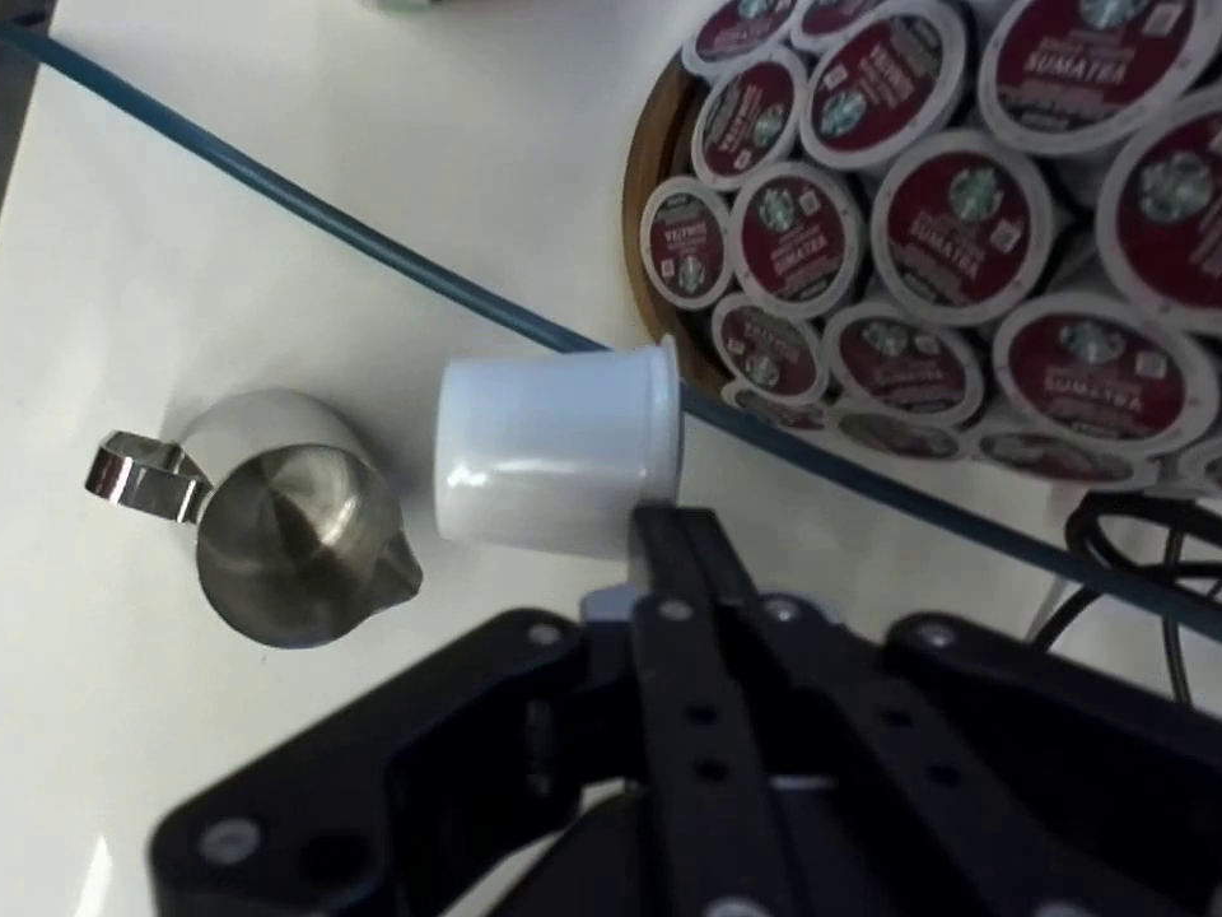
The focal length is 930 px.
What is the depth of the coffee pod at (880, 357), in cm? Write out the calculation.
Actual span ≈ 5.1 cm
Edges: (823, 333), (983, 400)
Span in pixels = √((983 - 823)² + (400 - 333)²) = 173 px
Depth = focal length · actual span / span in pixels = 930 · 5.1 / 173 = 27.4 cm
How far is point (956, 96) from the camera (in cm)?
24.6
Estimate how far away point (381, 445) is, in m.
0.38
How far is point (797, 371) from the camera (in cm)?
33.9
